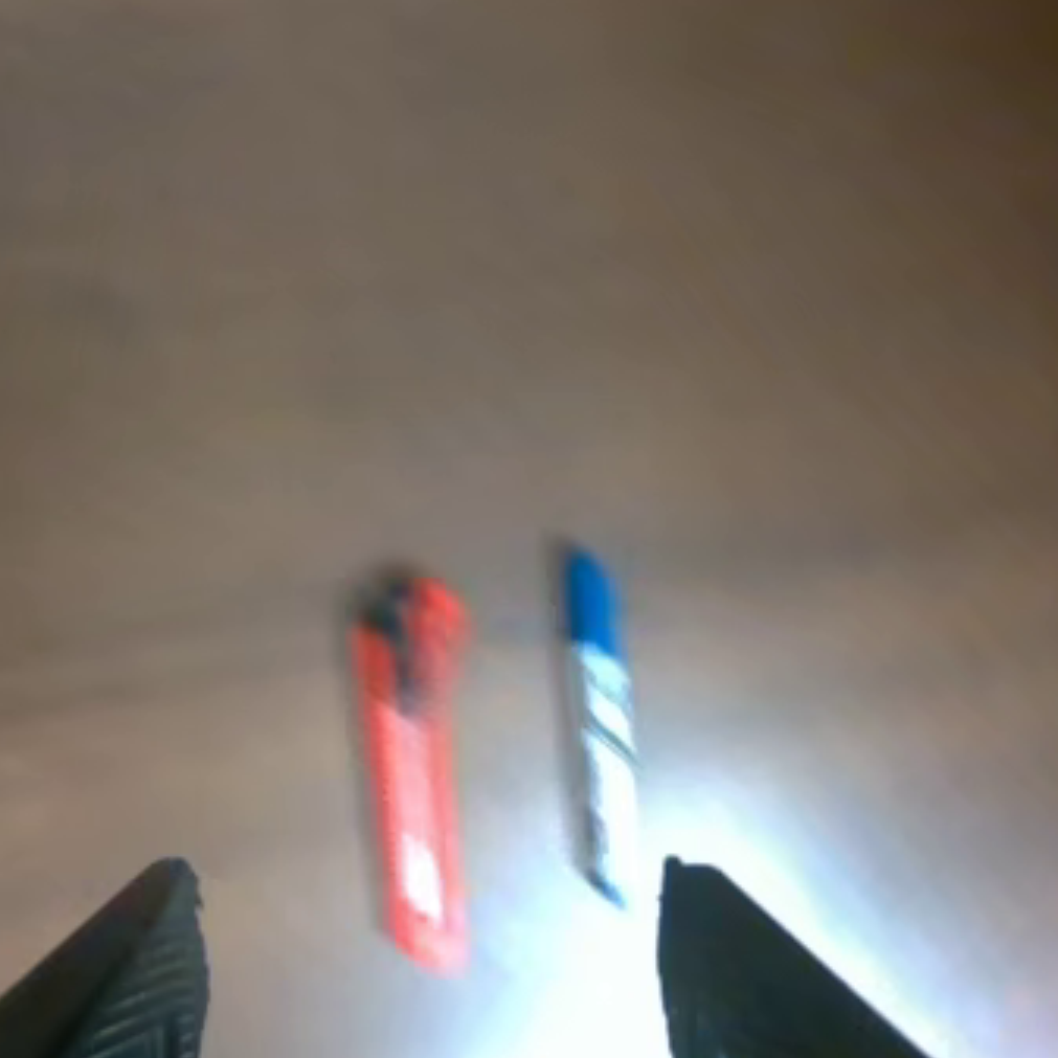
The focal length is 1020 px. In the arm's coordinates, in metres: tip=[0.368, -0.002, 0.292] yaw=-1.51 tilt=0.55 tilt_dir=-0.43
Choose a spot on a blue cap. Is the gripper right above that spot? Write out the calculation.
Blue cap: pixel (588, 585)
Going straight down, the gripper lands at: (222, 665)
Offset right in the picture ≈ 0.145 m
Offset up in the picture ≈ 0.031 m
Picture right, in the arm's axes = (cos(yaw), sin(yaw)) = (cos(-1.51), sin(-1.51)) = (0.061, -0.998)
Picture up, in the arm's axes = (-sin(yaw), cos(yaw)) = (0.998, 0.061)
Move = offset right · picture right + offset up · picture up = 0.145 · (0.061, -0.998) + 0.031 · (0.998, 0.061) = (0.040, -0.143) m
Target = tip + move = (0.368, -0.002) + (0.040, -0.143) = (0.408, -0.145) m
Length of the move = √(0.040² + (-0.143)²) = 0.148 m
Lined up (within 0.02 m)? 0.148 ≥ 0.02, so no
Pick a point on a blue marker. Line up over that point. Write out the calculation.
Blue marker: pixel (594, 667)
Going straight down, the gripper lands at: (222, 665)
Offset right in the picture ≈ 0.148 m
Offset up in the picture ≈ -0.002 m
Picture right, in the arm's axes = (cos(yaw), sin(yaw)) = (cos(-1.51), sin(-1.51)) = (0.061, -0.998)
Picture up, in the arm's axes = (-sin(yaw), cos(yaw)) = (0.998, 0.061)
Move = offset right · picture right + offset up · picture up = 0.148 · (0.061, -0.998) + (-0.002) · (0.998, 0.061) = (0.007, -0.148) m
Target = tip + move = (0.368, -0.002) + (0.007, -0.148) = (0.375, -0.150) m
Length of the move = √(0.007² + (-0.148)²) = 0.148 m
Lined up before the move (within 0.02 m)? 0.148 ≥ 0.02, so no
